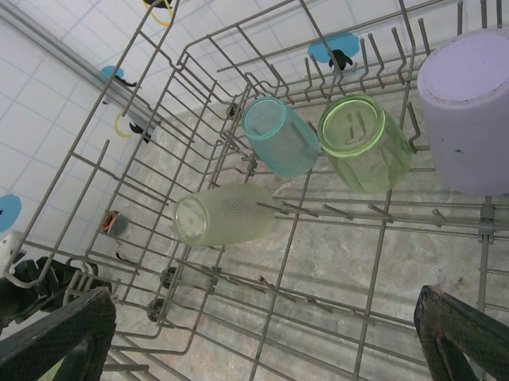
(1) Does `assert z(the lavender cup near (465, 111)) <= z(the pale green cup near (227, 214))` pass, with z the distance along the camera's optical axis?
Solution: yes
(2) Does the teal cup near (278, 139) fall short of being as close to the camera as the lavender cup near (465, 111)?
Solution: yes
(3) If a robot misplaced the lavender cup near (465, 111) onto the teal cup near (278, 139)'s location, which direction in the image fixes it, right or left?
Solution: right
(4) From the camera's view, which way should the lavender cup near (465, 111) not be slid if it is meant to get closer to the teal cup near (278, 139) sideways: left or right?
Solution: right
